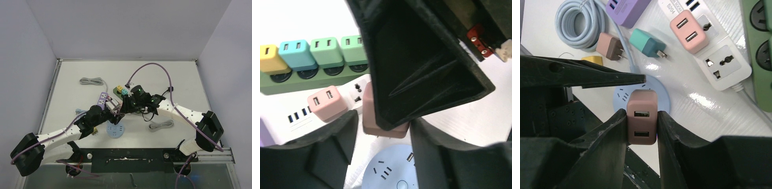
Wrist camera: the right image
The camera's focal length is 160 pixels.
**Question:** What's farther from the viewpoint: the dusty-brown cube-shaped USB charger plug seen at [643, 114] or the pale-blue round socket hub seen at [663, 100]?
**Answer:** Between the pale-blue round socket hub seen at [663, 100] and the dusty-brown cube-shaped USB charger plug seen at [643, 114], the one that lies farther from the camera is the pale-blue round socket hub.

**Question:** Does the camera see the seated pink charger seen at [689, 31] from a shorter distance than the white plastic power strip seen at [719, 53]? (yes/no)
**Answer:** Yes.

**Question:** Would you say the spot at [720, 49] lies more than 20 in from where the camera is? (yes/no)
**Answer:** No.

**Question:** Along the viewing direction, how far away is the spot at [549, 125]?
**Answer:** The spot at [549, 125] lies at roughly 13.5 cm from the camera.

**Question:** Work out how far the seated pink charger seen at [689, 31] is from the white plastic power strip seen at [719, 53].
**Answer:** Straight-line distance, the seated pink charger seen at [689, 31] to the white plastic power strip seen at [719, 53]: 5.7 cm.

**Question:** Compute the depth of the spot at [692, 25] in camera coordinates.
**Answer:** The range from the camera to the spot at [692, 25] is 16.2 cm.

